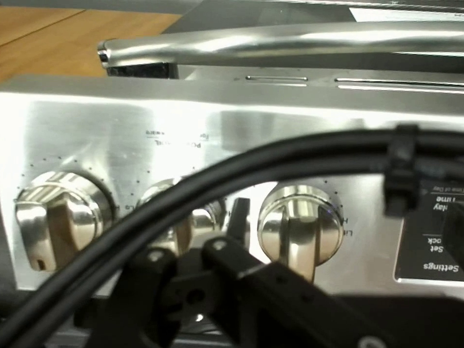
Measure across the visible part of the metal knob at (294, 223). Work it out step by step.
True span ≈ 5.1 cm
Endpoints: (262, 206), (338, 248)
Span in the image = √((338 - 262)² + (248 - 206)²) = 87 px
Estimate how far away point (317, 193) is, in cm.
20.5
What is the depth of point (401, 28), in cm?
28.0
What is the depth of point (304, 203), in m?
0.198
